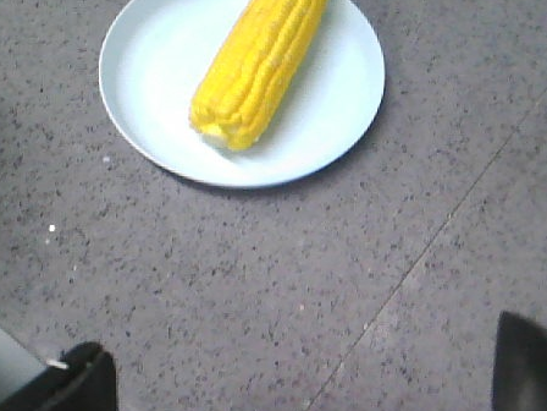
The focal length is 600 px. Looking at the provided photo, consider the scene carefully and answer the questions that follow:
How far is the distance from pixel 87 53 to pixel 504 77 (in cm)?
28.8

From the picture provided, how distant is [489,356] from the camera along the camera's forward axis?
0.329 metres

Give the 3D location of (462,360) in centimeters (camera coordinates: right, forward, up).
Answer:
(10.4, 32.8, -8.5)

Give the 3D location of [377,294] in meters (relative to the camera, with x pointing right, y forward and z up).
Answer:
(0.060, 0.344, -0.051)

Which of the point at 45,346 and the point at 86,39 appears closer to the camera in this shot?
the point at 45,346

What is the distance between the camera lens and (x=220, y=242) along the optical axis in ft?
1.172

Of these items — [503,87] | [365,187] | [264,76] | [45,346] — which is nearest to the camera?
[45,346]

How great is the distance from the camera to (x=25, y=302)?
1.114ft

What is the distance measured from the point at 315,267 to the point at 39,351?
0.515ft

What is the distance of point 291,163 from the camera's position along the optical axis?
1.225ft

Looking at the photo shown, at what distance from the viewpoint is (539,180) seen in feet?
1.246

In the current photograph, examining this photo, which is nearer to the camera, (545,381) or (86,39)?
(545,381)

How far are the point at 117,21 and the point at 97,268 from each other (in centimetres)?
16.7

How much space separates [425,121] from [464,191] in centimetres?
5.6

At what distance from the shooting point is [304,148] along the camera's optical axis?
0.381m

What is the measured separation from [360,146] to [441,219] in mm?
70

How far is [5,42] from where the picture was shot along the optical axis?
0.420m

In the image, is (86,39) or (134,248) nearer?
(134,248)

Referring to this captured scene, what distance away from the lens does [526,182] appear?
0.379 metres

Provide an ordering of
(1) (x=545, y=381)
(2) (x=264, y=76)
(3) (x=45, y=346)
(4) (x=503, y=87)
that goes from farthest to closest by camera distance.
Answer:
(4) (x=503, y=87), (2) (x=264, y=76), (3) (x=45, y=346), (1) (x=545, y=381)

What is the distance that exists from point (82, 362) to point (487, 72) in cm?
38.2

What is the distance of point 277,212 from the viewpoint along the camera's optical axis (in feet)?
1.203

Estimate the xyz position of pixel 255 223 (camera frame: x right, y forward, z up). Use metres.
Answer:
(-0.011, 0.363, -0.011)
